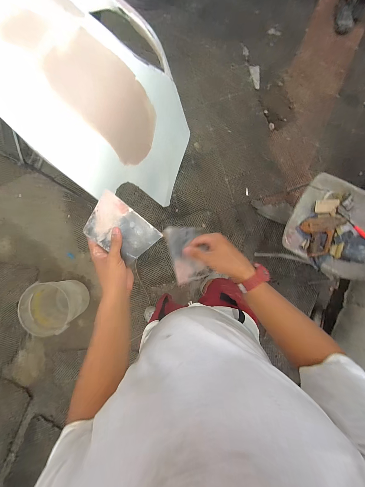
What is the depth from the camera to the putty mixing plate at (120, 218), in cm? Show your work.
Edges: (96, 204), (149, 248)
Actual size across the line of sight ≈ 14.5 cm
Size in pixels = √((149 − 96)² + (248 − 204)²) = 69 px
Focal length ≈ 200 px
Depth = focal length × actual size / size in pixels = 200 × 14.5 / 69 = 42.0 cm
